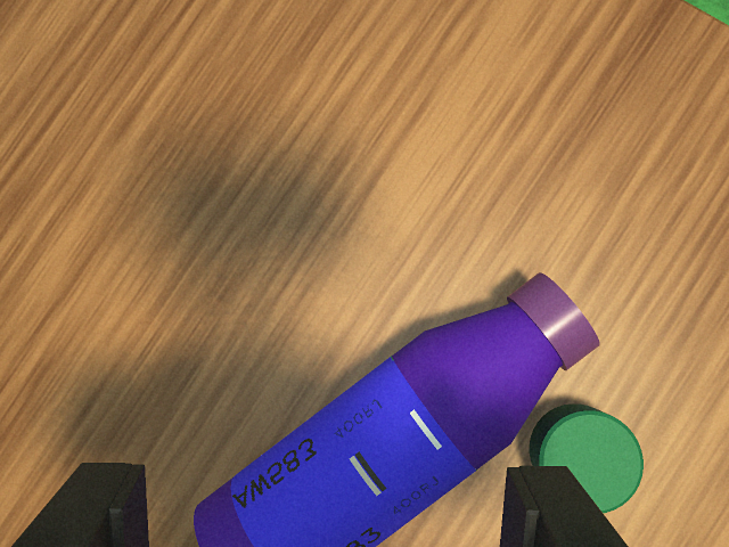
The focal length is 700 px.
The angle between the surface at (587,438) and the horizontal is 0 degrees.
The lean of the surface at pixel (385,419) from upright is 68 degrees.
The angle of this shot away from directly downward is 7 degrees.
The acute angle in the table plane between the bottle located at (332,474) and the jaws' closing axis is 38 degrees.
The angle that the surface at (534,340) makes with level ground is 18 degrees.
